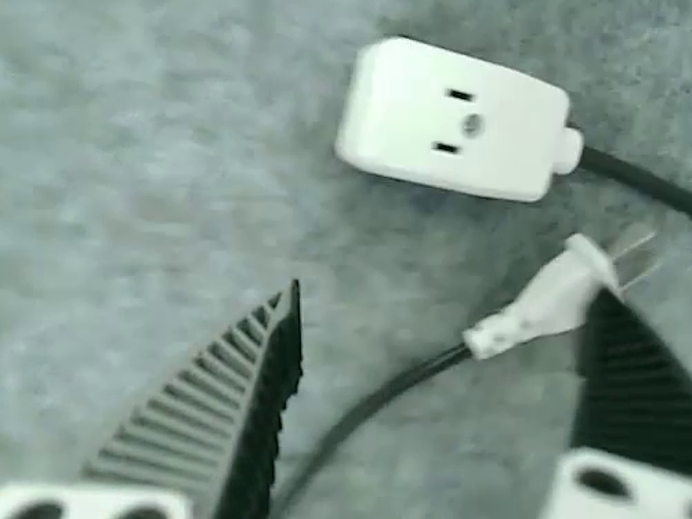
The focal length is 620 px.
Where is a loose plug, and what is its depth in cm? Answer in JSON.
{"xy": [557, 293], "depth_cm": 15.6}
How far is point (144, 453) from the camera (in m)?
0.08
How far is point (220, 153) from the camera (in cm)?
15.4
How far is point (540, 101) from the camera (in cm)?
14.6
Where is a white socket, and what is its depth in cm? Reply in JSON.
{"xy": [453, 119], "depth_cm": 14.1}
